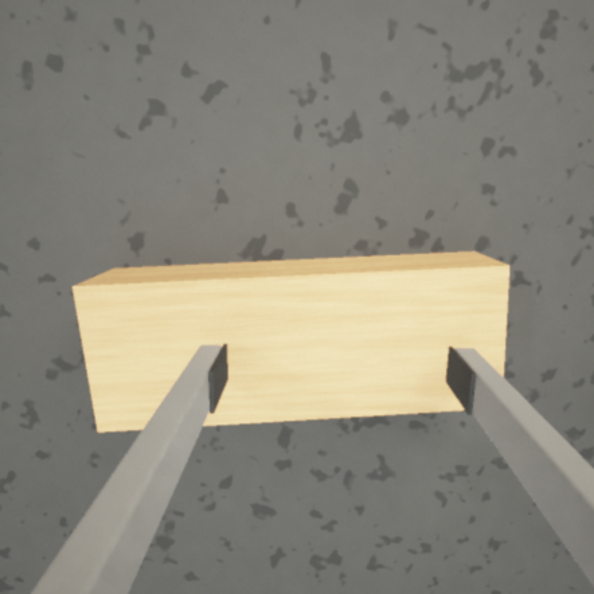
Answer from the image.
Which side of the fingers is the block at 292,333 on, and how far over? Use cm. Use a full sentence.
The left/right gap between the gripper fingers and the block at 292,333 measures 1.5 centimeters left.
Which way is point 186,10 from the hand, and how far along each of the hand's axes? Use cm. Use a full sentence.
The arm brings its fingertips to point 186,10 by translating the gripper 5.2 centimeters left, 11.7 centimeters up and 3.4 centimeters forward.
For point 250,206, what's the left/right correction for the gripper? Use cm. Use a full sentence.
I need to move sideways to line up with point 250,206, and the move is 3.2 centimeters left.
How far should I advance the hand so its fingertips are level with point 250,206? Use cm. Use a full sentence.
Moving straight along its axis, the tool tip reaches the level of point 250,206 after 3.4 centimeters.
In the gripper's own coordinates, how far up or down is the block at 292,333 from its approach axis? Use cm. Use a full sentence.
In the gripper frame, the vertical correction needed to align with the block at 292,333 is 0.9 centimeters up.
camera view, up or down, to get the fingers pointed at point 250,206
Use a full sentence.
To point straight at point 250,206, the robot's hand shifts in its camera picture up.
